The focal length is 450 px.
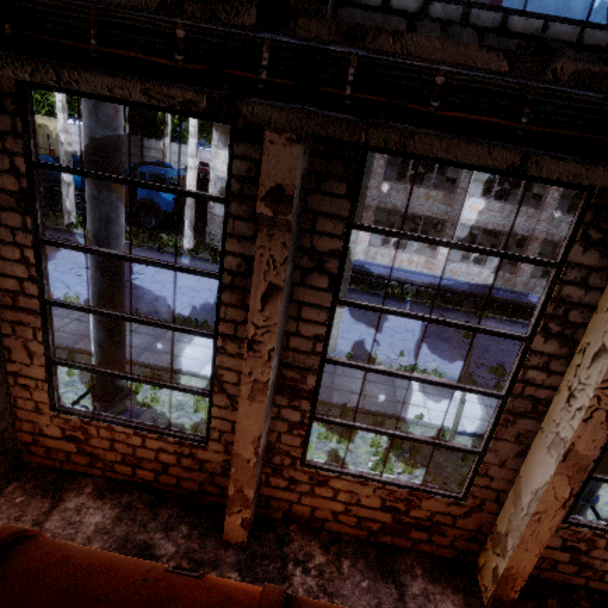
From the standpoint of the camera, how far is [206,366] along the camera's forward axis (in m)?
13.8

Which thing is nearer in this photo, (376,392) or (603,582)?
(603,582)

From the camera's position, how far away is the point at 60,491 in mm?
7655

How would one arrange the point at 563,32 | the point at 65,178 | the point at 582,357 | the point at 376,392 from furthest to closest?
the point at 65,178 → the point at 376,392 → the point at 582,357 → the point at 563,32

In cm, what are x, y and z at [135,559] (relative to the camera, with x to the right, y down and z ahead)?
(-190, 289, 480)

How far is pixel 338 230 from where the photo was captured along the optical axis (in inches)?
242

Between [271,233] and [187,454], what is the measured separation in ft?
14.7

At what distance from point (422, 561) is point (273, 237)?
6.24 m

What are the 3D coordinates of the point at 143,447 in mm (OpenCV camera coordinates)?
(-2857, 2579, 7812)

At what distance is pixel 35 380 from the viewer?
7665mm

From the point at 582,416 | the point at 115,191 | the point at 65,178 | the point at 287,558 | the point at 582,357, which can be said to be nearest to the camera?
the point at 582,416

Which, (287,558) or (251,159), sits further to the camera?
(287,558)

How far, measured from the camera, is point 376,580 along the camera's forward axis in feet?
23.1

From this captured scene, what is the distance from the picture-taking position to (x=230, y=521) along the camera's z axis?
7.04m

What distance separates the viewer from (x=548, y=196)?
23405 mm

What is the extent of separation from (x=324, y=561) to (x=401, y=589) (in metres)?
1.35

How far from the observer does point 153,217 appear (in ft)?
92.4

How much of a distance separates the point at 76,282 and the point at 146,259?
13.8 meters

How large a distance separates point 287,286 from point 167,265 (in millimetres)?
1904

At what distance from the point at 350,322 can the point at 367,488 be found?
12193mm

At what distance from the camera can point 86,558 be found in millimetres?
4561

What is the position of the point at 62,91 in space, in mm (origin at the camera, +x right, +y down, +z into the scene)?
(-3092, -2679, 6152)

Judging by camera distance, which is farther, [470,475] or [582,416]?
[470,475]
